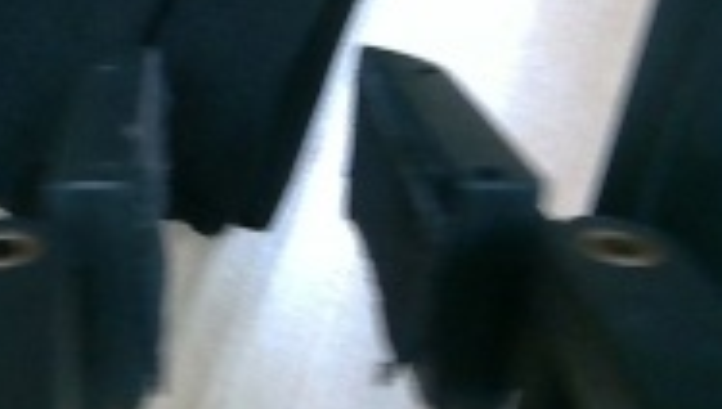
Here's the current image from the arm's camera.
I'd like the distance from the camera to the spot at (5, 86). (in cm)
Looks like 11.4cm.
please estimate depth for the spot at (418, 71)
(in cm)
I'd estimate 10.3cm.
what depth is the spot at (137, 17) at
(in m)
0.124m.
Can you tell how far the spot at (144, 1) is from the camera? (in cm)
I'd estimate 12.8cm.
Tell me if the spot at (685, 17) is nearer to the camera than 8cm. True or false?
False
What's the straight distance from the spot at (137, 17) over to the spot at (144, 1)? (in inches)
~0.2in
